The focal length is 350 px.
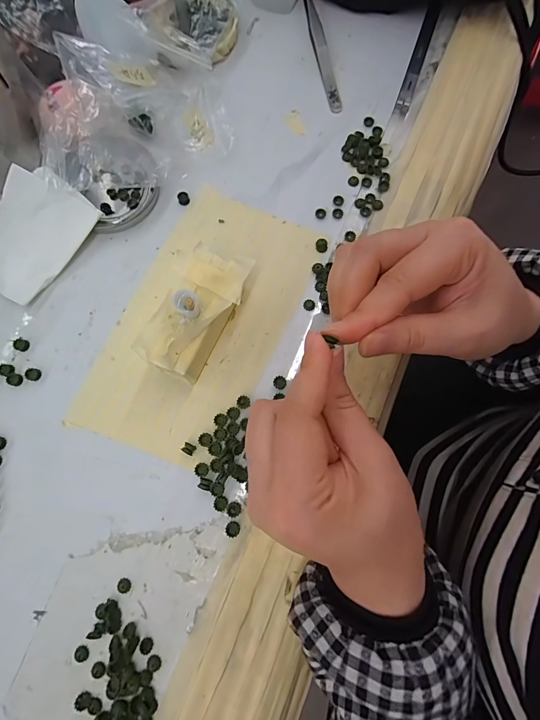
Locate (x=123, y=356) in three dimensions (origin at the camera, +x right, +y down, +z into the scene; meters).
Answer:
(-0.103, -0.002, 0.245)

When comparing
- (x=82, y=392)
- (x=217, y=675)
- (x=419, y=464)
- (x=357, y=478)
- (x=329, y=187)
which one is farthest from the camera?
(x=419, y=464)

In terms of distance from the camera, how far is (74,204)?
25.4cm

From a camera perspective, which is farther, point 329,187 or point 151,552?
point 329,187

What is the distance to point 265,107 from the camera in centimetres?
28.7

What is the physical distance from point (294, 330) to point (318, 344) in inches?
3.56

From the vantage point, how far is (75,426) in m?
0.235

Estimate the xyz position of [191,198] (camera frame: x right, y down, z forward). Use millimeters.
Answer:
(-60, -124, 270)

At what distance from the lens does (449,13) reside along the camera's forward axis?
30.4 cm

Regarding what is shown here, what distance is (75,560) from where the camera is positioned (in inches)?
8.62

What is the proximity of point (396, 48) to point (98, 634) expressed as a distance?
0.484 meters

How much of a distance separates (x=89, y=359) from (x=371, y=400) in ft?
0.651

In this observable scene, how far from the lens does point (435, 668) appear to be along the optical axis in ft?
0.512

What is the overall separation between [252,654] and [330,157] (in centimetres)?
34.3

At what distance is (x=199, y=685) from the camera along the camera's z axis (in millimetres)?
201

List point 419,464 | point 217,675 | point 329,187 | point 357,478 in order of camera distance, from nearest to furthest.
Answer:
point 357,478, point 217,675, point 329,187, point 419,464

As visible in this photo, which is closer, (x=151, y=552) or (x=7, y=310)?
(x=151, y=552)

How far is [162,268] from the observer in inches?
10.25

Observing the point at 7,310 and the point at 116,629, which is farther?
the point at 7,310

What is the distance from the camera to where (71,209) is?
25.4 centimetres

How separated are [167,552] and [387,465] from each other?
15.1 centimetres

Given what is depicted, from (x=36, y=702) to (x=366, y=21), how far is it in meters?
0.550

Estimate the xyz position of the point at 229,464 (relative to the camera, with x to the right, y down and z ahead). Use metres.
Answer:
(-0.027, 0.068, 0.226)
